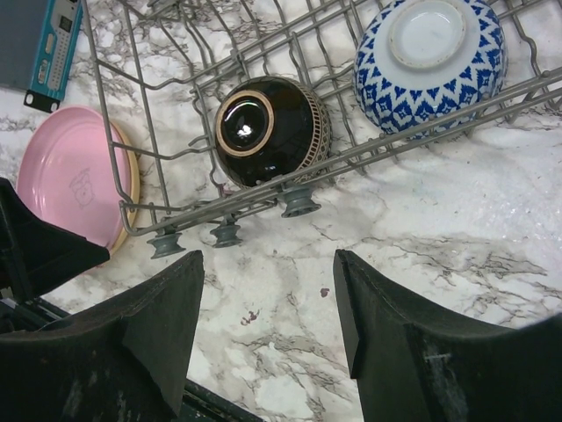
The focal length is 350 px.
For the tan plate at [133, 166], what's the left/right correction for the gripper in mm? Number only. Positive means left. 161
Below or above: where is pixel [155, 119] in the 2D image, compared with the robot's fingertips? above
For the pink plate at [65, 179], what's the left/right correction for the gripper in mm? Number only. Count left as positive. 275
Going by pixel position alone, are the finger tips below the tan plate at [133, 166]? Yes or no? yes
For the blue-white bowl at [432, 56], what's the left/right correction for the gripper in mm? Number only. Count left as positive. -107
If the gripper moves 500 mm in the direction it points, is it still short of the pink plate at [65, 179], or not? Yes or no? no
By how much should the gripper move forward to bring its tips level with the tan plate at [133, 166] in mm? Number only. 208
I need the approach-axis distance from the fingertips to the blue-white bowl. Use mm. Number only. 146
